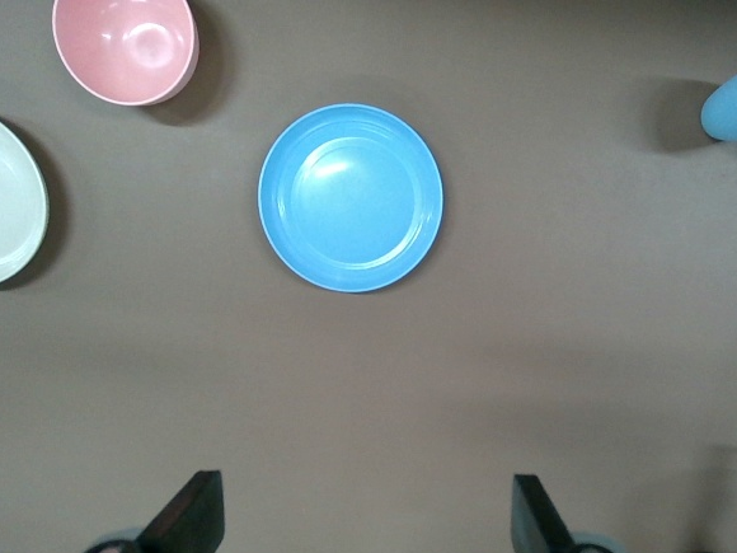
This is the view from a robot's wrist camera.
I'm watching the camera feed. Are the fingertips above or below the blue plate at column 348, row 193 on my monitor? below
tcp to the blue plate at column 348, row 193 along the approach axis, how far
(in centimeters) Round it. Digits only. 40
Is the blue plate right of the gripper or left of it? left
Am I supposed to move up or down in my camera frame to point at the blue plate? up
